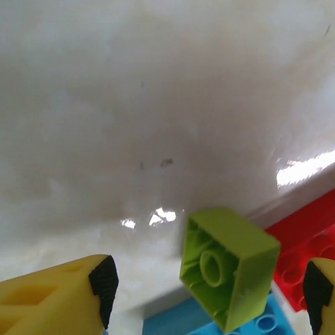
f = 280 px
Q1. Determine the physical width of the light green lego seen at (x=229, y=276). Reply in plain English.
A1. The true width of the light green lego seen at (x=229, y=276) is 3.6 cm.

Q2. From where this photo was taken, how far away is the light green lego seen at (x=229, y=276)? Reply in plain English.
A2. The z-distance from the camera to the light green lego seen at (x=229, y=276) is 9.6 cm.

